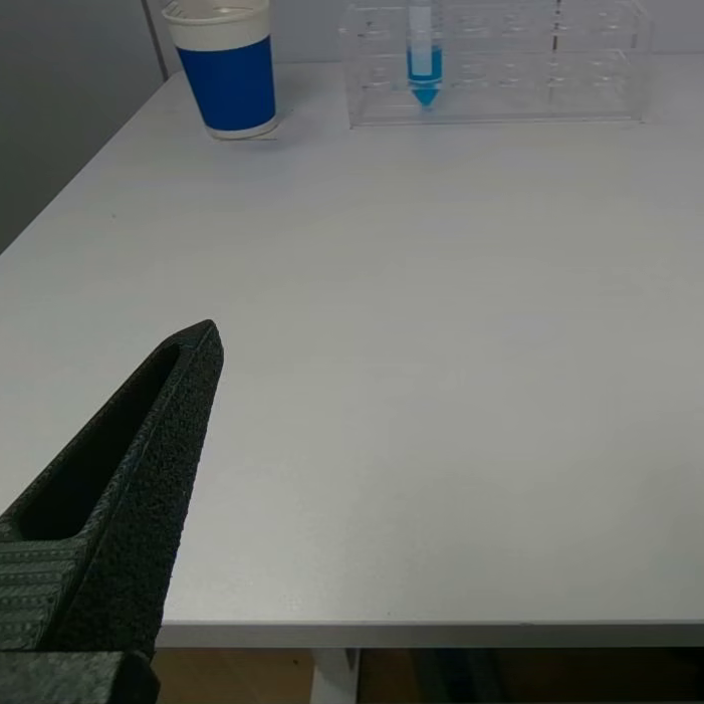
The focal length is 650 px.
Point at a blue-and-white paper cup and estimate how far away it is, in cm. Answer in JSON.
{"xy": [225, 66], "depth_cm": 49.6}
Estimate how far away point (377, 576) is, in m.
0.235
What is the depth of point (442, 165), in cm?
48.8
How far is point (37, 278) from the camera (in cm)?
39.2
